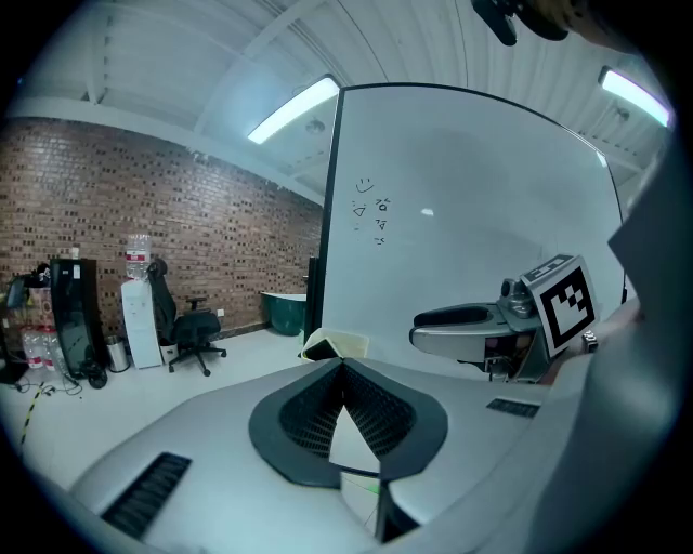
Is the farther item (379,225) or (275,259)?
(275,259)

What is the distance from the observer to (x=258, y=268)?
2372mm

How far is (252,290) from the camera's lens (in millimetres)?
2305

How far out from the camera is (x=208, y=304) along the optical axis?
1741mm

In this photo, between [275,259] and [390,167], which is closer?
[390,167]

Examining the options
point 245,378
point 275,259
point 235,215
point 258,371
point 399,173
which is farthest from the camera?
point 275,259

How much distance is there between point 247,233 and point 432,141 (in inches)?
98.33

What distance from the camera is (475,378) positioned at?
28.3cm

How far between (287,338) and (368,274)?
7.668 ft

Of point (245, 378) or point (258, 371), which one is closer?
point (245, 378)

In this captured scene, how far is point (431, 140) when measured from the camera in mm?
307

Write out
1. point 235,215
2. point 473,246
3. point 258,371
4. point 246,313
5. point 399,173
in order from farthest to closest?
point 246,313 → point 235,215 → point 258,371 → point 399,173 → point 473,246

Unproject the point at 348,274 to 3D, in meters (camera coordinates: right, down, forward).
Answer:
(0.010, 0.002, 0.365)

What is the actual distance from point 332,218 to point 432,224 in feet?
0.734

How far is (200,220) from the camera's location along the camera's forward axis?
1589 mm

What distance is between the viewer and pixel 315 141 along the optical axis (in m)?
1.998

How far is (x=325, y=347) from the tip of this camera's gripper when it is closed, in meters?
0.210

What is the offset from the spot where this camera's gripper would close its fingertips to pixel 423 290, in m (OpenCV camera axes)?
(0.161, -0.017, 0.213)

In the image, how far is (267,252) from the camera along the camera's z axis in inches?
98.61

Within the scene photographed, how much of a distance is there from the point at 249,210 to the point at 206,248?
84.6 cm

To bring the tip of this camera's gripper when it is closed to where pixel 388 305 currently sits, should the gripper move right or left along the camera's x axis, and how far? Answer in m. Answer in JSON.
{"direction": "right", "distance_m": 0.088}

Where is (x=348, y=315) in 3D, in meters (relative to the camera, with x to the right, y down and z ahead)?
(0.010, 0.096, 0.365)

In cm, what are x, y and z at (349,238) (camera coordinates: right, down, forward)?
(1.2, -7.9, 36.3)

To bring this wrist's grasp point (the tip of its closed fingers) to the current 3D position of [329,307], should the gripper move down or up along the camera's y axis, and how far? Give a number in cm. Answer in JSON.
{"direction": "down", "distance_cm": 2.7}

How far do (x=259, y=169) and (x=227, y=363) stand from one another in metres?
2.747

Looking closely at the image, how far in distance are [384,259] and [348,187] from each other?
0.191 meters

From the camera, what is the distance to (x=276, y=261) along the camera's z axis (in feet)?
8.745
